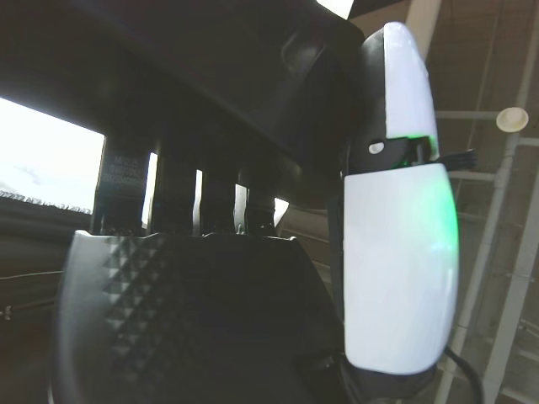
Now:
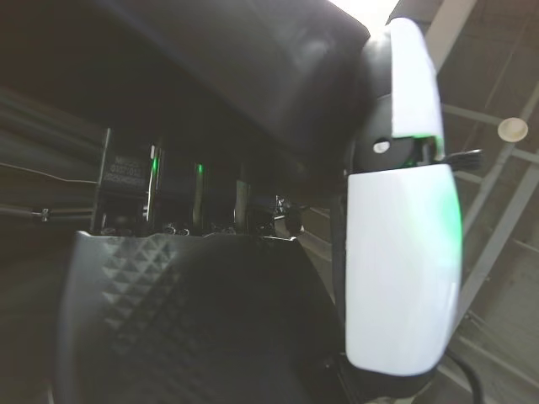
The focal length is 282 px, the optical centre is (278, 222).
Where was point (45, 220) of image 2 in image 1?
[8, 318]
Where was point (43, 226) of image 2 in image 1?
[7, 325]
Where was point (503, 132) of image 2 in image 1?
[502, 124]
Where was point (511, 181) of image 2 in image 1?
[527, 171]
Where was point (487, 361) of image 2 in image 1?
out of view
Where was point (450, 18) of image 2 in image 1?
[418, 30]
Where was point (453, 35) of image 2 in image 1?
[425, 45]
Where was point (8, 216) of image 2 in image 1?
out of view
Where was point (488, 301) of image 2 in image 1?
out of view
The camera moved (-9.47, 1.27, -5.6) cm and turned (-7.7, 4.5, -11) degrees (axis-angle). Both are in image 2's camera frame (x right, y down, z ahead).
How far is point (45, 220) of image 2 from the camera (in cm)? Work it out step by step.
Same point in image 1: (8, 318)
Lens distortion: too large to triangulate
Depth ≈ 48.5 cm
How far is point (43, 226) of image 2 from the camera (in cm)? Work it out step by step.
Same point in image 1: (7, 325)
Lens distortion: too large to triangulate
Depth ≈ 48.2 cm
